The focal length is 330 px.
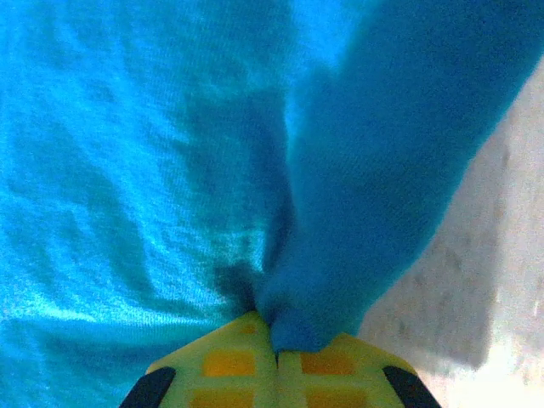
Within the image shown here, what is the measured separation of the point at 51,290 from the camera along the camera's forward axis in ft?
0.306

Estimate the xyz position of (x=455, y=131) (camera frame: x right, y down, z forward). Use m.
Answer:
(0.040, -0.017, 0.073)

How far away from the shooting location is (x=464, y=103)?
0.072 metres

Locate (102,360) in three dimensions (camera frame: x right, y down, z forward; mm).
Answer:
(-50, 45, 97)

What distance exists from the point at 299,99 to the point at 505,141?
0.047m

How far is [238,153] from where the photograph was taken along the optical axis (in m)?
0.081

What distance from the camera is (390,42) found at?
0.239 ft

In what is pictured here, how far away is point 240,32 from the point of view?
0.075 m

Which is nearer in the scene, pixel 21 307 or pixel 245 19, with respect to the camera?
pixel 245 19

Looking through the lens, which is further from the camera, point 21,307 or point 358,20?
point 21,307

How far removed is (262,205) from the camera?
8.3cm

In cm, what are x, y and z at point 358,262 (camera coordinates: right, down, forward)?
(2.0, 1.3, 8.0)

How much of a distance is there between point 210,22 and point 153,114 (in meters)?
0.025

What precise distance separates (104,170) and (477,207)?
0.303 feet

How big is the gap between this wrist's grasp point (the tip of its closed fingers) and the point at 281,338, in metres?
0.020

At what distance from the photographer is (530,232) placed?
7.4cm

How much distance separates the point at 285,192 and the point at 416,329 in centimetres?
5.0

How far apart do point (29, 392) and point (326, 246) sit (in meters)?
0.101

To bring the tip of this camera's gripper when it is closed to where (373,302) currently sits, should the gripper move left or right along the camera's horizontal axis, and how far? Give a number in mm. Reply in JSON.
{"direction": "right", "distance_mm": 25}

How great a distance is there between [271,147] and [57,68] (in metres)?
0.057

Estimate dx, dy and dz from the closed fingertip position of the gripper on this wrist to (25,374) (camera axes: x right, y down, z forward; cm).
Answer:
(-7.6, 1.6, 0.7)

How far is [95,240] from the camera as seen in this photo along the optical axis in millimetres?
90

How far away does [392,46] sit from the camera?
73 millimetres
